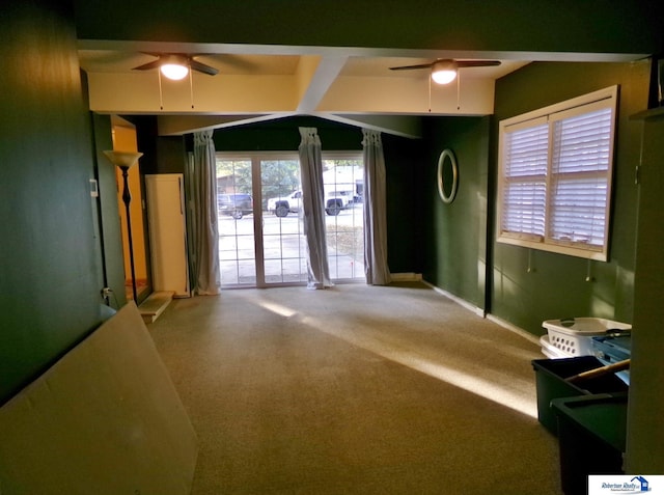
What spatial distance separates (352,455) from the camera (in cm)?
211

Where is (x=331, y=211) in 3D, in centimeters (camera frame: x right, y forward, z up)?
(-1, 612, 56)

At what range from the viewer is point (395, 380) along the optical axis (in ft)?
9.67

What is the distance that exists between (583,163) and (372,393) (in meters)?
2.36

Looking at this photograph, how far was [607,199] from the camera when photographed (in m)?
2.82

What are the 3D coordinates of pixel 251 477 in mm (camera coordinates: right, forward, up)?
(-395, 1953, -1133)

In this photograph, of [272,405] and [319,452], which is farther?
[272,405]

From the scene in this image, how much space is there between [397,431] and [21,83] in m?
2.35

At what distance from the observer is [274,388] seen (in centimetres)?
285

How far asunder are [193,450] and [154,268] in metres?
3.94

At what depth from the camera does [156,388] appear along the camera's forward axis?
201cm

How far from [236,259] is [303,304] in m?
1.54

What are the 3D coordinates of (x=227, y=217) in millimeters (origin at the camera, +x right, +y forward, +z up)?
(-1536, 5852, 443)

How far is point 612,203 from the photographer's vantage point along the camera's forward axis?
2791 millimetres

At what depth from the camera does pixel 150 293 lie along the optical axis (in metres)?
5.50

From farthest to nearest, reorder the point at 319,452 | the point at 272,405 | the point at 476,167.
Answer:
the point at 476,167 → the point at 272,405 → the point at 319,452

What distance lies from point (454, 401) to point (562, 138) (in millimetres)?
2291

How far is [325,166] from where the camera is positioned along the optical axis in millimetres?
6047

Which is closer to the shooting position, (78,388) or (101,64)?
(78,388)

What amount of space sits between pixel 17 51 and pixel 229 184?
15.1ft

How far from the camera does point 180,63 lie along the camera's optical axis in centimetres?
294

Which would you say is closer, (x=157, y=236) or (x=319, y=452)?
(x=319, y=452)

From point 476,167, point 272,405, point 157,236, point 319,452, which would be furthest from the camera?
point 157,236
